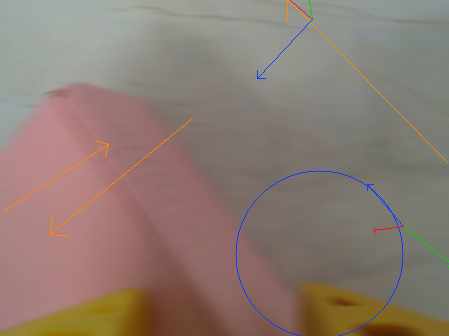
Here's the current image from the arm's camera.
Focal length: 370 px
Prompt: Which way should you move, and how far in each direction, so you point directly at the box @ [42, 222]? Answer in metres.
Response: 0.05 m to the left and 0.01 m up.

